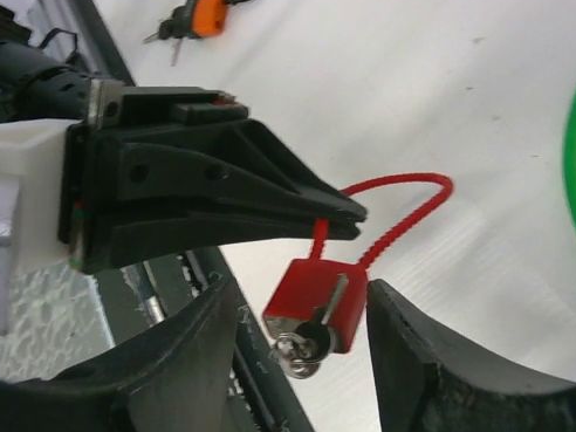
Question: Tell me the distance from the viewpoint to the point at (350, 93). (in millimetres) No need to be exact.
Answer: Approximately 373 millimetres.

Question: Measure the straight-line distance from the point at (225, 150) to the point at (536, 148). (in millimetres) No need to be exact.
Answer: Approximately 197 millimetres.

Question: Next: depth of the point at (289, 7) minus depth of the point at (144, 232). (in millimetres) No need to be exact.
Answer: Approximately 248 millimetres.

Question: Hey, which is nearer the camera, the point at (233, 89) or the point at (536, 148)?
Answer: The point at (536, 148).

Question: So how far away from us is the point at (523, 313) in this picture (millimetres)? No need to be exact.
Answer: Approximately 268 millimetres.

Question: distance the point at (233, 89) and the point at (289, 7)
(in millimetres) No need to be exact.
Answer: Approximately 92 millimetres.

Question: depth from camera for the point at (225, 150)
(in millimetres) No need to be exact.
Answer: Approximately 222 millimetres.

